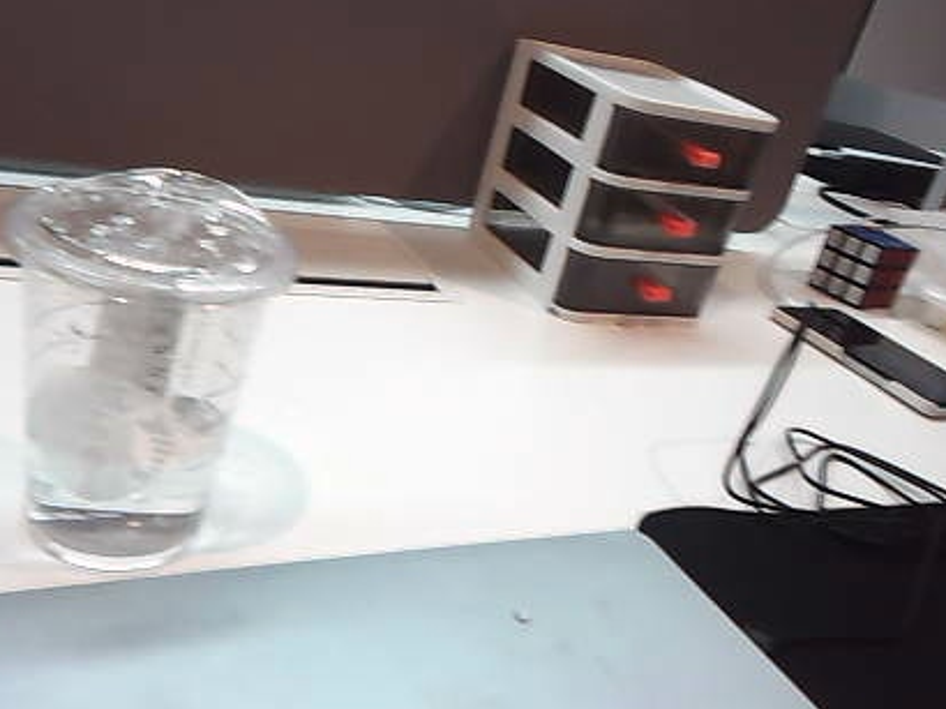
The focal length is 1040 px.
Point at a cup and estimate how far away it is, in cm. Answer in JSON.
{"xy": [148, 372], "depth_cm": 33.7}
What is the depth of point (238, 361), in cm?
35.7
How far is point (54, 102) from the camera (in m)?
0.68
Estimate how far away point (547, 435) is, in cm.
56.1
